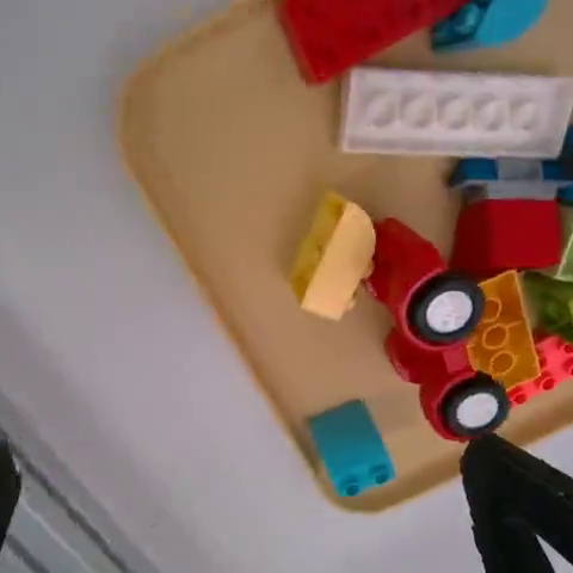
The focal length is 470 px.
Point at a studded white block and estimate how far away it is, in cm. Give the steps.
Pixel: (456, 114)
Edge pixels: (341, 109), (569, 119)
Apparent span = √((569 − 341)² + (119 − 109)²) = 228 px
Real span ≈ 10.1 cm
Depth = focal length × real span / apparent span = 470 × 10.1 / 228 = 20.8 cm
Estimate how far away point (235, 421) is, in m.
0.260
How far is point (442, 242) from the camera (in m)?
0.229
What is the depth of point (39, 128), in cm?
20.0
